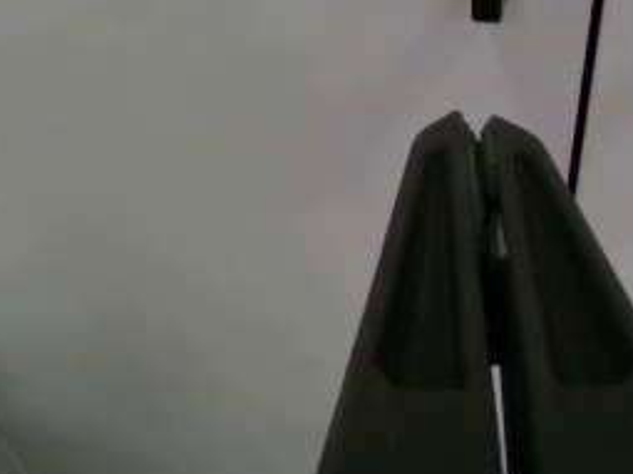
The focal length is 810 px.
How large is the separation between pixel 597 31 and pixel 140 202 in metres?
0.24

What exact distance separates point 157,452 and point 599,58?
452 millimetres

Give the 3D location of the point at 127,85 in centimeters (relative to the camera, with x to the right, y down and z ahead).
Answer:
(-8.4, -6.9, 37.5)

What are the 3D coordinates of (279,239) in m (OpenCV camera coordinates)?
(-0.018, 0.001, 0.424)

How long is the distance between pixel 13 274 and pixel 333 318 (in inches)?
7.63

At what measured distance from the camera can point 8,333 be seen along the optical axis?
0.56m

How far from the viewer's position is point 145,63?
36.3 centimetres

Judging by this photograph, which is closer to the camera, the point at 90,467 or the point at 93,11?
the point at 93,11

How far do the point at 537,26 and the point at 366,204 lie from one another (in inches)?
4.98

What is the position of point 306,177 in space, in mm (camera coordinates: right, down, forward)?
(-4, -28, 387)

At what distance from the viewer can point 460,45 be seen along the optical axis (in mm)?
315

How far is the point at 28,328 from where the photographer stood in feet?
1.79

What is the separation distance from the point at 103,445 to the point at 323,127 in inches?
14.72

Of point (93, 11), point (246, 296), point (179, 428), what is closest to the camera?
point (93, 11)

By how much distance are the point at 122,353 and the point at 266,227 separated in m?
0.17

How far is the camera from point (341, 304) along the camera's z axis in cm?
44.8

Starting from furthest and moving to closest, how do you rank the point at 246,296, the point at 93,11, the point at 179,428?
the point at 179,428
the point at 246,296
the point at 93,11

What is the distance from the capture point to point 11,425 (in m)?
0.65

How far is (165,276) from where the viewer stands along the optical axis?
470 millimetres

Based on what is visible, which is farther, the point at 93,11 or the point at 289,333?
the point at 289,333

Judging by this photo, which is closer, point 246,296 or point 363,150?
point 363,150

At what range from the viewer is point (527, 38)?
30.5cm

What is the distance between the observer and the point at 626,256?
0.37 m
